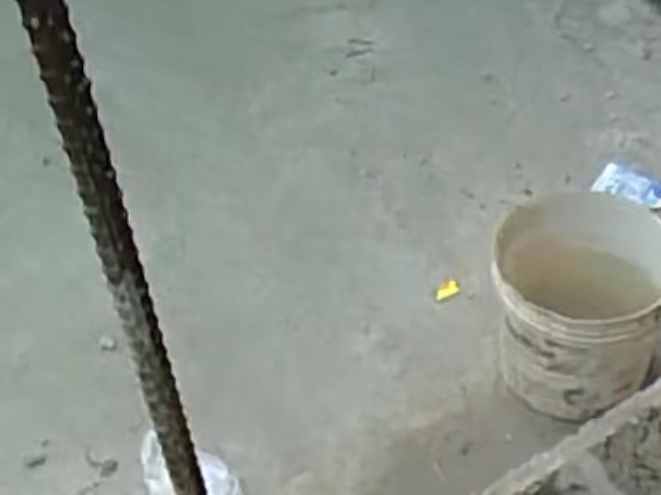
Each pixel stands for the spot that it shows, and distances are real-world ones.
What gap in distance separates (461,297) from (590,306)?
0.23 metres

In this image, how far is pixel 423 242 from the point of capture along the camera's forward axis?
1382mm

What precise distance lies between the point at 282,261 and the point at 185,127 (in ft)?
1.26

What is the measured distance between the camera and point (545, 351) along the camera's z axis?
3.509 ft

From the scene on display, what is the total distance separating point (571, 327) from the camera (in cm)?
103.1

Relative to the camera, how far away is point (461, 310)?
129.5cm

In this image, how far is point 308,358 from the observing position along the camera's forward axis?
1.24 meters

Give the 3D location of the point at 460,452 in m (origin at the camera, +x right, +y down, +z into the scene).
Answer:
(0.145, 0.230, 1.145)

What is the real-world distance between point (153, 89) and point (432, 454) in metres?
0.78

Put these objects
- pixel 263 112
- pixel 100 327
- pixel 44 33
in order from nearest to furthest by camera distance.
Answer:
pixel 44 33, pixel 100 327, pixel 263 112

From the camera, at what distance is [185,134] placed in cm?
161.6

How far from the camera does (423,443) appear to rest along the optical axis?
45.89 inches

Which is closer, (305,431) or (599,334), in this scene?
(599,334)

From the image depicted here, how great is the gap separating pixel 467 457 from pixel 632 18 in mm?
901

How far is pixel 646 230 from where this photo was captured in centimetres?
116.2

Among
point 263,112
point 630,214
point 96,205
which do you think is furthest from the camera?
point 263,112

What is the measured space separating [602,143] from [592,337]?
1.775 ft

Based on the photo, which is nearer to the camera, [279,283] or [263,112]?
[279,283]

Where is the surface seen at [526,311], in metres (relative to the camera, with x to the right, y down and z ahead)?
(0.202, 0.066, 1.051)

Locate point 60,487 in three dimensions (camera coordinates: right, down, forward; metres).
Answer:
(-0.298, 0.266, 1.168)

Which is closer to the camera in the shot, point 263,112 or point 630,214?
point 630,214

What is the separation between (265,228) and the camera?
1388mm

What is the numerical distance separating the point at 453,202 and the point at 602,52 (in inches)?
16.98
